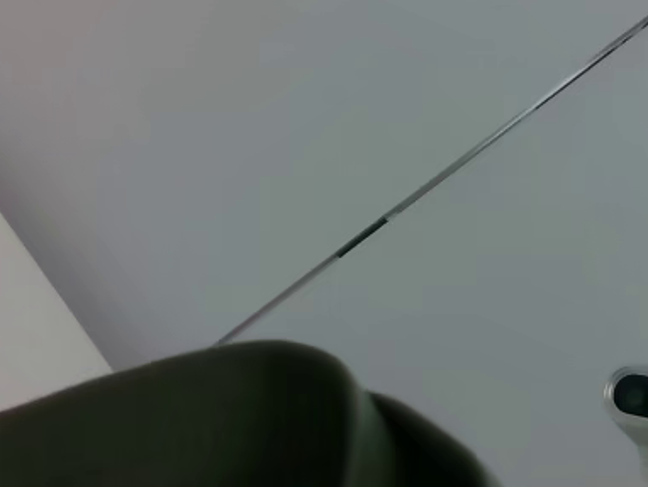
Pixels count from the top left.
how far is it pixel (343, 207) to pixel (463, 36)
[cm] Number only.
14.2

For this image, determine the depth of pixel (377, 77). [cm] Number only.
71.1

i need the depth for pixel (61, 231)
[cm] Number only.
74.7

Camera distance of pixel (463, 36) (cm)? Number only.
70.1

the depth at pixel (253, 89) (cm)? Number only.
72.7

What is the true 3D distance from pixel (513, 162) to pixel (253, 89) (cm)? Number only.
18.7

Tell me how far into the scene pixel (50, 245) sits, measured from the camera. [cm] Number only.
74.6

